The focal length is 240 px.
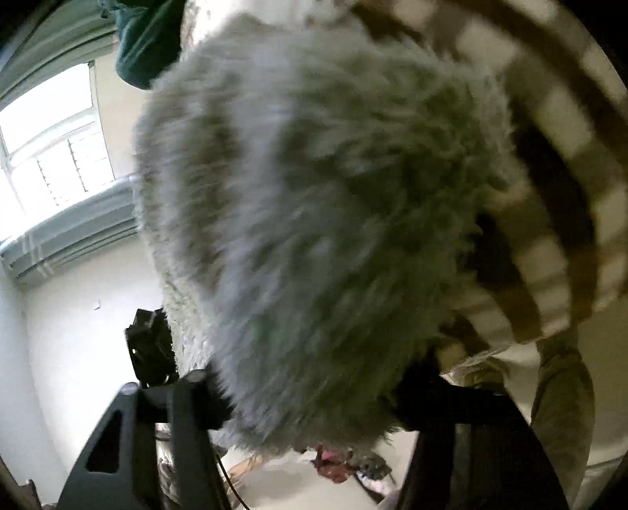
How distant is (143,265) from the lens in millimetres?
2044

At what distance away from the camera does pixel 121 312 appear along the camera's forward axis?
5.674 ft

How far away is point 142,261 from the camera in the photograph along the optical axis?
206.6cm

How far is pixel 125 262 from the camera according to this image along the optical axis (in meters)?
2.02

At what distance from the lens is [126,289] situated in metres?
1.86
